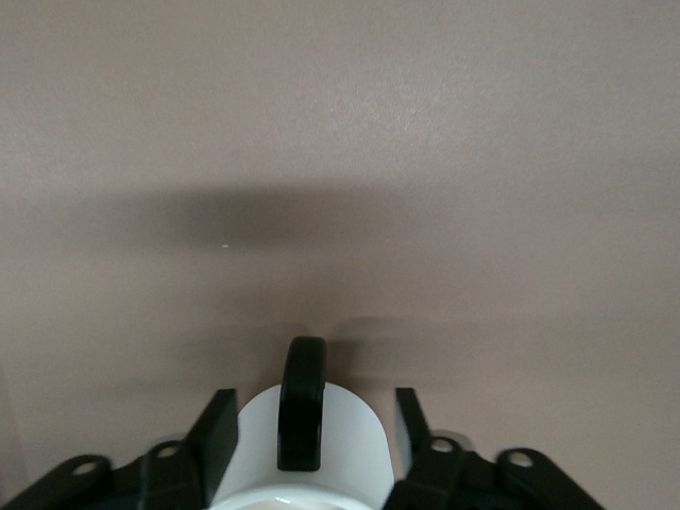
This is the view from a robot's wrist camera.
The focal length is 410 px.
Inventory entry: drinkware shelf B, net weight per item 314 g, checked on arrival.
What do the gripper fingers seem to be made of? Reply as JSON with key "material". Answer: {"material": "plastic"}
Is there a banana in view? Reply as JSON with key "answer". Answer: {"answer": "no"}
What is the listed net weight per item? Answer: 314 g
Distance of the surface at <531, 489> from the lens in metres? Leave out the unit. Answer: 0.093
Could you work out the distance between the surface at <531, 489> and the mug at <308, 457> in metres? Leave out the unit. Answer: 0.077
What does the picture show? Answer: A white mug-like object with a black handle sits between two black gripper fingers over a plain greyish-beige surface.
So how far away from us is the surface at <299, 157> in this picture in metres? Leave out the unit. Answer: 0.196
